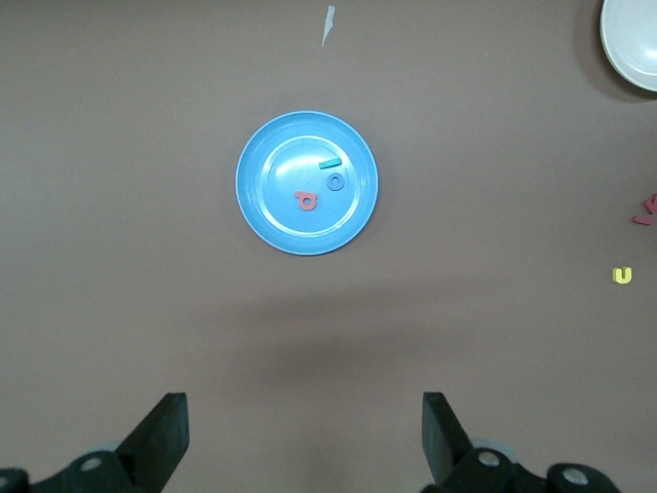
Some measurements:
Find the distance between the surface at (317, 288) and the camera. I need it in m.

0.59 m.

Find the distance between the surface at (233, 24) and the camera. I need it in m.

0.55 m.

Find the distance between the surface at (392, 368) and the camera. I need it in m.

0.61 m.

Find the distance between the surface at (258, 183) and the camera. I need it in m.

0.56 m.

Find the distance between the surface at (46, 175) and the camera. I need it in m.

0.57 m.

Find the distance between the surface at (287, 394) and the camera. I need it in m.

0.61 m.

